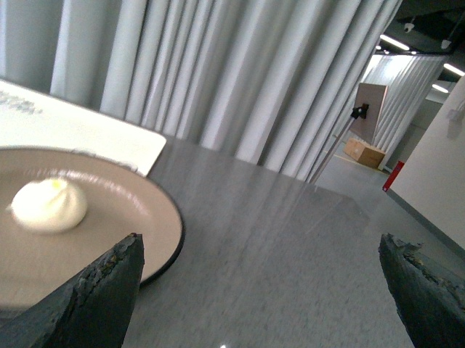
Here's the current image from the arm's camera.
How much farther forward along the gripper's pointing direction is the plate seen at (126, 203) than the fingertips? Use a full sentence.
To be level with the plate seen at (126, 203), the gripper must still advance 0.192 metres.
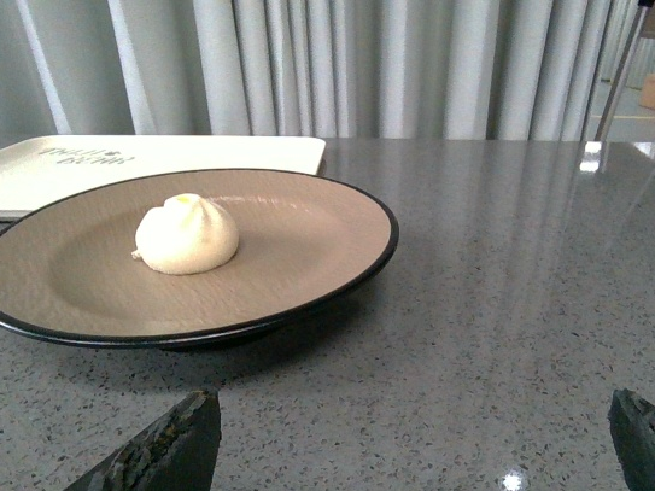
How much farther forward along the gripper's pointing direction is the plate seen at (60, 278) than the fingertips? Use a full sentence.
To be level with the plate seen at (60, 278), the gripper must still advance 0.150 metres.
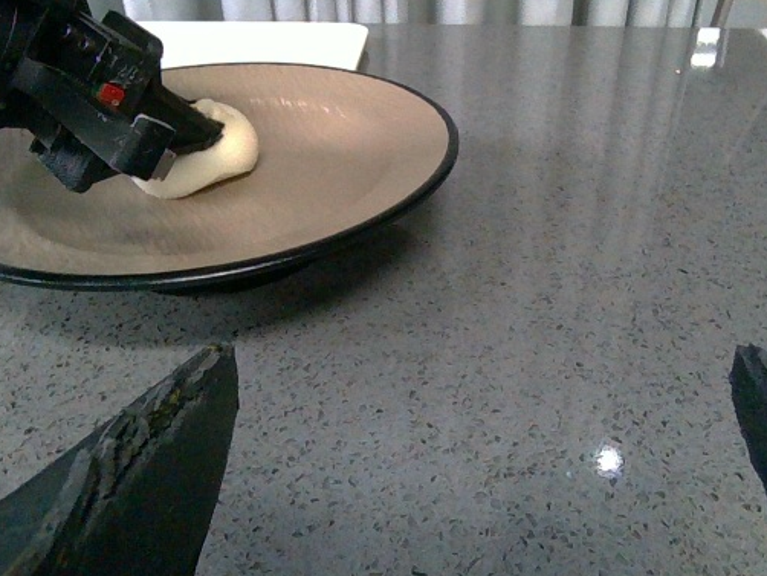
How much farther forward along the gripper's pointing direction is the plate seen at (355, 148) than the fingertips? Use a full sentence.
To be level with the plate seen at (355, 148), the gripper must still advance 0.218 metres.
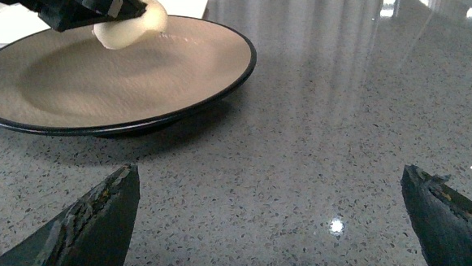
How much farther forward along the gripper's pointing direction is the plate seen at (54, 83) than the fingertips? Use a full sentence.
To be level with the plate seen at (54, 83), the gripper must still advance 0.173 metres.
